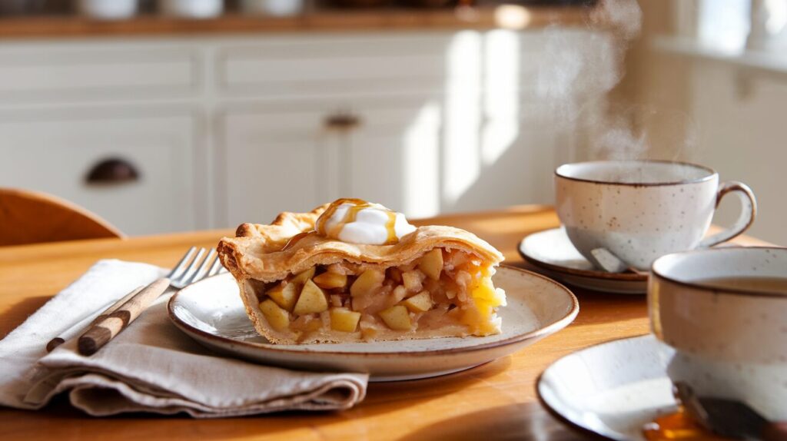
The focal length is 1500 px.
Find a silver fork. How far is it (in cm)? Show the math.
Position in the image: (146, 297)
Edges: (77, 346), (216, 253)
Size in the image = √((216 - 77)² + (346 - 253)²) = 167 px
True size ≈ 8.5 cm
Depth = focal length · true size / size in the image = 1500 · 8.5 / 167 = 76.3 cm
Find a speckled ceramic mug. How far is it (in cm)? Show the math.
Position in the image: (645, 207)
Edges: (556, 204), (755, 210)
Size in the image = √((755 - 556)² + (210 - 204)²) = 199 px
True size ≈ 11.2 cm
Depth = focal length · true size / size in the image = 1500 · 11.2 / 199 = 84.4 cm
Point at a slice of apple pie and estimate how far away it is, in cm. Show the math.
Position in the image: (362, 276)
Edges: (223, 263), (503, 293)
Size in the image = √((503 - 223)² + (293 - 263)²) = 282 px
True size ≈ 14.2 cm
Depth = focal length · true size / size in the image = 1500 · 14.2 / 282 = 75.5 cm
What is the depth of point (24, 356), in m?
0.721
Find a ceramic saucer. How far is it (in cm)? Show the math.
Position in the image: (612, 386)
Edges: (539, 396), (668, 379)
Size in the image = √((668 - 539)² + (396 - 379)²) = 130 px
True size ≈ 5.5 cm
Depth = focal length · true size / size in the image = 1500 · 5.5 / 130 = 63.5 cm
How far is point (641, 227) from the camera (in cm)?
83.8
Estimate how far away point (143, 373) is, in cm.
66.6
